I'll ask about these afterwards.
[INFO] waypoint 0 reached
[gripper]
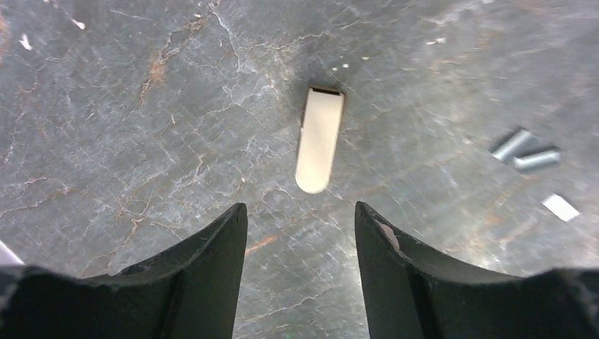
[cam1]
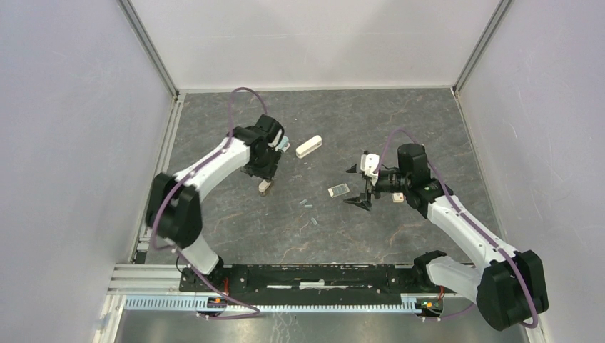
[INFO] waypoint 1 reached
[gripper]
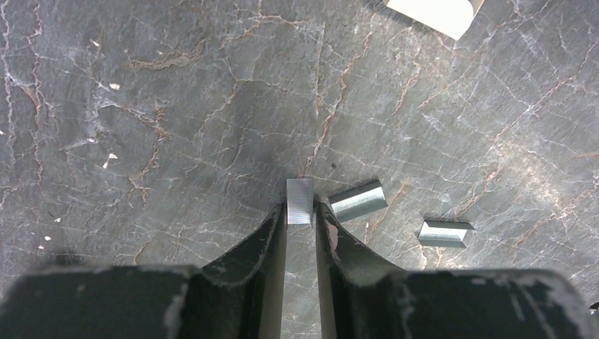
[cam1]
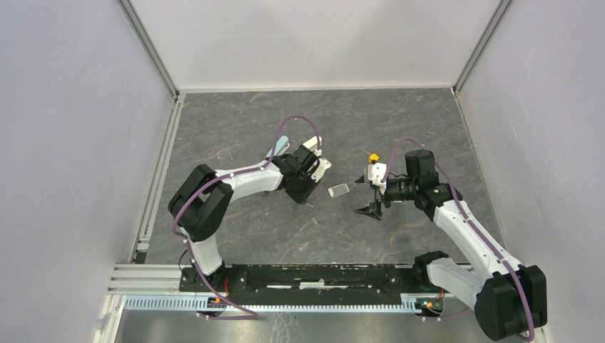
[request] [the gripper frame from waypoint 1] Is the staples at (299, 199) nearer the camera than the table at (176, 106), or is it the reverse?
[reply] Between the staples at (299, 199) and the table at (176, 106), the one that comes first in depth is the table.
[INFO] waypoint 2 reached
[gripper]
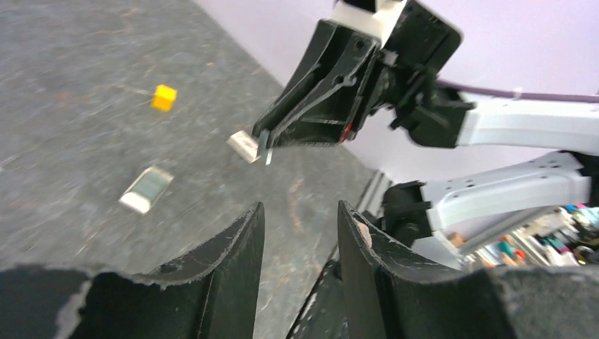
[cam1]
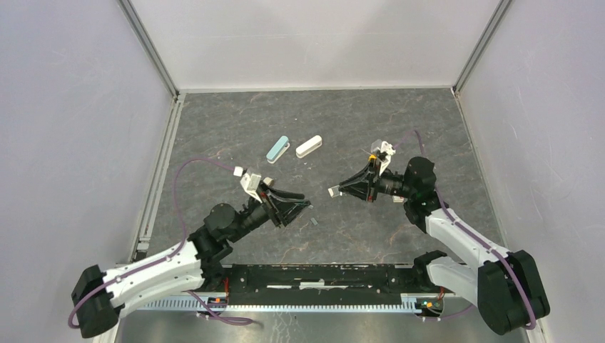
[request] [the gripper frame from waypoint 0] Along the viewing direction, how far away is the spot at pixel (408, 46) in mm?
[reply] The distance between the lens and the spot at pixel (408, 46) is 194 millimeters.
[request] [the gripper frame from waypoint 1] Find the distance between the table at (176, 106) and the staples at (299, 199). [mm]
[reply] Straight-line distance, the table at (176, 106) to the staples at (299, 199): 68 millimeters.
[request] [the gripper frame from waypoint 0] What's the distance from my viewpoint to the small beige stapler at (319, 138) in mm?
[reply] The distance between the lens and the small beige stapler at (319, 138) is 190 millimeters.
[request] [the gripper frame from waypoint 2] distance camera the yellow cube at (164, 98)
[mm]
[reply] The distance from the camera to the yellow cube at (164, 98) is 453 millimeters.
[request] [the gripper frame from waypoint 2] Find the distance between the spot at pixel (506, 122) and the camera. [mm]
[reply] The spot at pixel (506, 122) lies at roughly 348 millimeters from the camera.
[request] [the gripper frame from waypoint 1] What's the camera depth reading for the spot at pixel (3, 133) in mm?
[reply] From where the picture was taken, the spot at pixel (3, 133) is about 125 millimeters away.
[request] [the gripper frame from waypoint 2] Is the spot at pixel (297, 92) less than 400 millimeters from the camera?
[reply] yep
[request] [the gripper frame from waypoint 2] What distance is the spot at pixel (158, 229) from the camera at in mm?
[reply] In camera coordinates, the spot at pixel (158, 229) has a depth of 347 millimeters.
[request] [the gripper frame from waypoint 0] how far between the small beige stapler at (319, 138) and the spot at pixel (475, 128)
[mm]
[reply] Measured point to point, the small beige stapler at (319, 138) and the spot at pixel (475, 128) are 115 millimeters apart.
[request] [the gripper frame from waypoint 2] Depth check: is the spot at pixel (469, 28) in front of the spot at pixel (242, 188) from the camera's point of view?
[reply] nope
